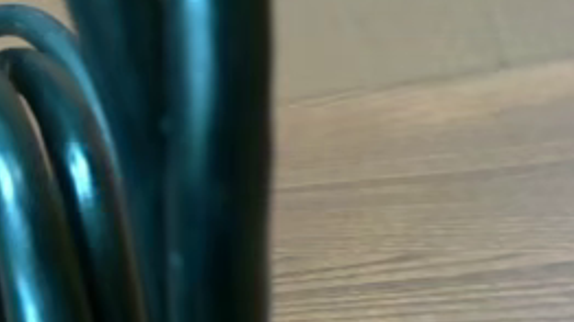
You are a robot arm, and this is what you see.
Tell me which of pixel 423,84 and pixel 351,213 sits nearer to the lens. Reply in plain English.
Pixel 351,213 is nearer the lens.

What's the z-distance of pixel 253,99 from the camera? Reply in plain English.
I'd say 6.8 cm.

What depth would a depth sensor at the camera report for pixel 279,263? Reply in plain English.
I'd estimate 58.4 cm.

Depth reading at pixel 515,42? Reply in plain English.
It's 68.7 cm away.

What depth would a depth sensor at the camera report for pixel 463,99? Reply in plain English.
It's roughly 68.2 cm from the lens.

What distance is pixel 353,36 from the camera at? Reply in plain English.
It's roughly 74.3 cm from the lens.

